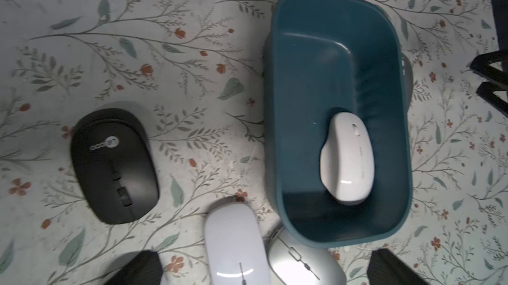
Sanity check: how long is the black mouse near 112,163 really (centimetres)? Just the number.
10
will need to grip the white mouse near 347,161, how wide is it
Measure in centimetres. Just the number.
6
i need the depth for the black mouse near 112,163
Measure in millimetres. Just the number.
187
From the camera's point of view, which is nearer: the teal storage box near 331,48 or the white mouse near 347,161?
white mouse
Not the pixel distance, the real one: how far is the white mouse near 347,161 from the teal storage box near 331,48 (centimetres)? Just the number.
15
